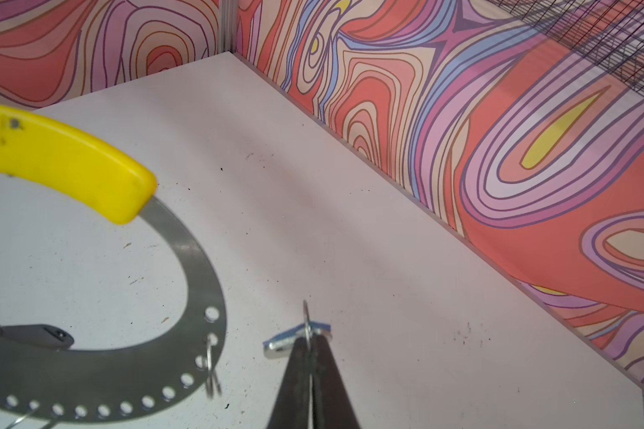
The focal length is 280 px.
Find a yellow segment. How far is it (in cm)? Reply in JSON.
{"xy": [3, 139], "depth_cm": 7.6}
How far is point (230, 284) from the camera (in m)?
0.429
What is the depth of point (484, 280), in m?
0.559
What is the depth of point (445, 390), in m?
0.420
